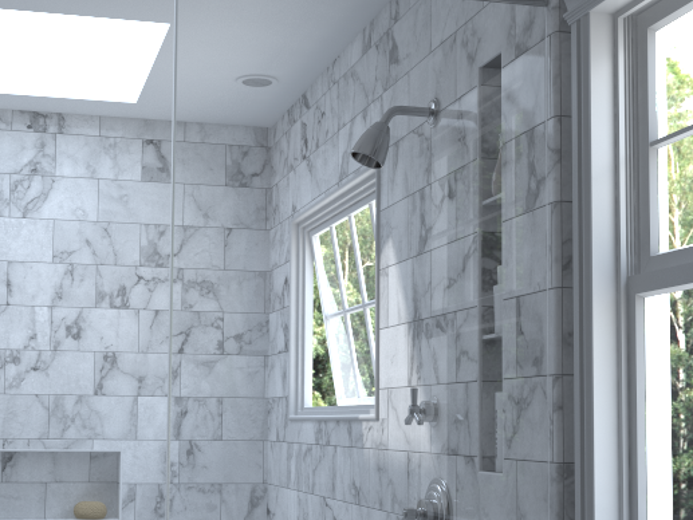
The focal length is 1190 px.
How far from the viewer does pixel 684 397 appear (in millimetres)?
13302

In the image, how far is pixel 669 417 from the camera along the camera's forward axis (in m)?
4.86

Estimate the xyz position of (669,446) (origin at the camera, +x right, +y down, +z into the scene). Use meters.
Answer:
(1.29, 0.75, 4.79)

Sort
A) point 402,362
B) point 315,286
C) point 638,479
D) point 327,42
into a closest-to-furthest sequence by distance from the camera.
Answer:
point 638,479 < point 402,362 < point 327,42 < point 315,286

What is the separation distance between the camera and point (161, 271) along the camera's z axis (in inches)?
269

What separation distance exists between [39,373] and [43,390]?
106 mm

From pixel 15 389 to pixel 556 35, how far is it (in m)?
4.55

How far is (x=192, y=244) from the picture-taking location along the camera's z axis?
7.00 m

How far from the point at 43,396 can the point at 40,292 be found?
2.08 ft

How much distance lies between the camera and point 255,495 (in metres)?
6.36

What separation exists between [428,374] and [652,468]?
1254mm

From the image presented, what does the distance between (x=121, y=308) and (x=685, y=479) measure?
27.5ft

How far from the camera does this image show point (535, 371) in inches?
212

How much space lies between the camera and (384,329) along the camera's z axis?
19.6 ft

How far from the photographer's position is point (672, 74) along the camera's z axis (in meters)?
14.5

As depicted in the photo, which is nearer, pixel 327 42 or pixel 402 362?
pixel 402 362

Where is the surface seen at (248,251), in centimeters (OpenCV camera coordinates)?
(-59, -5, 712)

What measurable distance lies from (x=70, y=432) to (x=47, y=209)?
4.57ft

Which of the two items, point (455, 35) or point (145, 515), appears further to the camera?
point (455, 35)

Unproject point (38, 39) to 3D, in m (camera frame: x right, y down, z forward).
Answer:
(-1.86, -1.32, 7.15)

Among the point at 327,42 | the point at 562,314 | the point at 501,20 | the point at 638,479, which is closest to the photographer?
the point at 638,479

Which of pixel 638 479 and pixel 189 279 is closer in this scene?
pixel 638 479

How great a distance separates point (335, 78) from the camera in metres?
7.10
